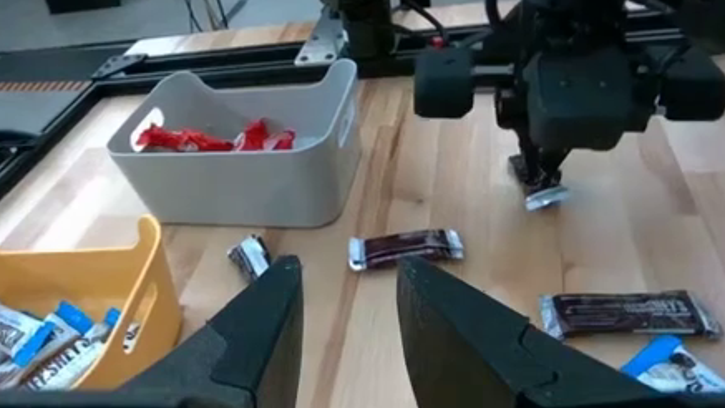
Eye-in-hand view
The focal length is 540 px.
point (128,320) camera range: 11.3 inches
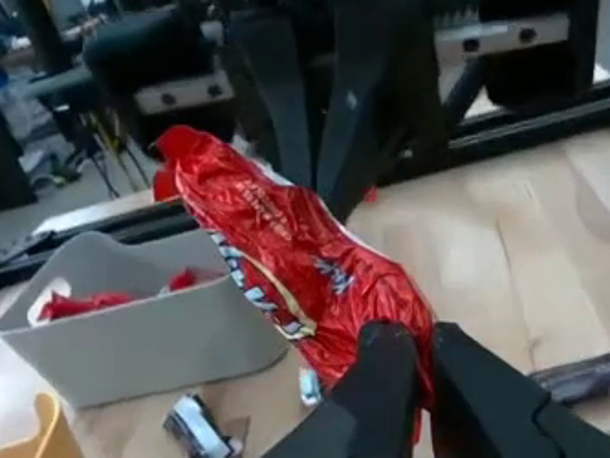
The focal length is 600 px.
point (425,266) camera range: 18.0 inches
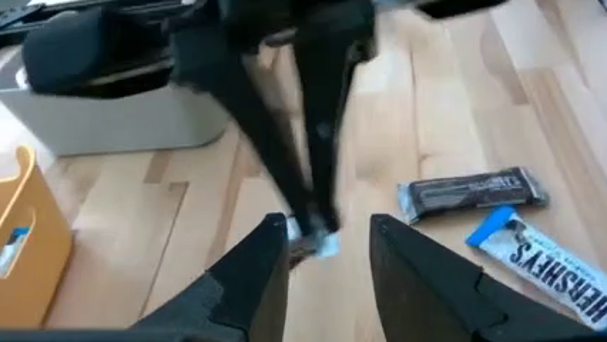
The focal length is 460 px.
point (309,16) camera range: 6.2 inches
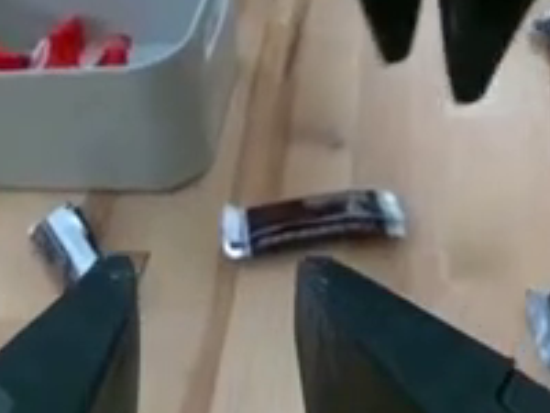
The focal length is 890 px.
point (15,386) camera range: 2.7 inches
